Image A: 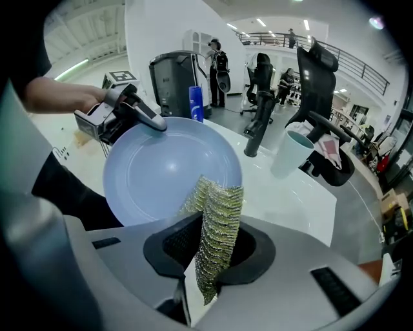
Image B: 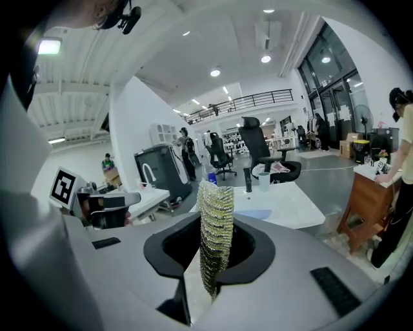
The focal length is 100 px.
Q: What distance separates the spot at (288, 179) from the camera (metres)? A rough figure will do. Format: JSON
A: {"result_m": 0.79}
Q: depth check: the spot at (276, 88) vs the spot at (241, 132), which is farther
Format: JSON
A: {"result": "spot at (276, 88)"}
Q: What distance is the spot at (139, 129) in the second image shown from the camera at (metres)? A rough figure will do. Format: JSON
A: {"result_m": 2.13}
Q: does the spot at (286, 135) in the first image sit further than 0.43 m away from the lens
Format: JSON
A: {"result": false}
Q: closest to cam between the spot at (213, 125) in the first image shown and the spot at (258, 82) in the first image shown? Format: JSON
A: {"result": "spot at (213, 125) in the first image shown"}
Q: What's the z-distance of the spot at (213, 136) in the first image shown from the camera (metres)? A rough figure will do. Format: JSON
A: {"result_m": 0.23}
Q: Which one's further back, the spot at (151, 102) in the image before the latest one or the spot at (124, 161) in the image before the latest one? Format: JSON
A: {"result": "spot at (151, 102) in the image before the latest one"}
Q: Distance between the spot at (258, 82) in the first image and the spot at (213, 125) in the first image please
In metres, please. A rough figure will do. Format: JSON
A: {"result_m": 1.51}
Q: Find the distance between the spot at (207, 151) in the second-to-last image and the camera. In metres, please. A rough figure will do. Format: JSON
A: {"result_m": 0.23}
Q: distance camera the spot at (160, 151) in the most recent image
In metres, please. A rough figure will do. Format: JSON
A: {"result_m": 1.38}
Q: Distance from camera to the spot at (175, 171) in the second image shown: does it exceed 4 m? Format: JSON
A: {"result": false}
